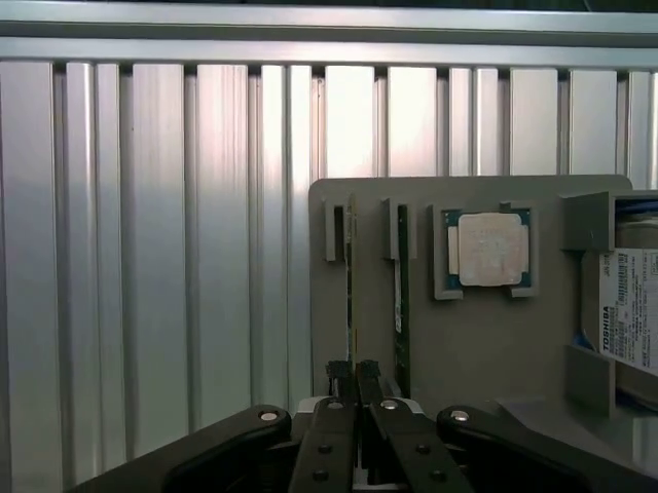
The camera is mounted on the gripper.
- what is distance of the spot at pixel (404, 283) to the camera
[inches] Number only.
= 9.0
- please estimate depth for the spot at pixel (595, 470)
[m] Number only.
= 0.077
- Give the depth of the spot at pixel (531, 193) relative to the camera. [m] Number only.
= 0.253
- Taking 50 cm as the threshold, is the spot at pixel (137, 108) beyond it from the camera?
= nope
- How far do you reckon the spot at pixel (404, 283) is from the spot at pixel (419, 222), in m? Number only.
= 0.043
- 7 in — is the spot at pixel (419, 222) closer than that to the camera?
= nope
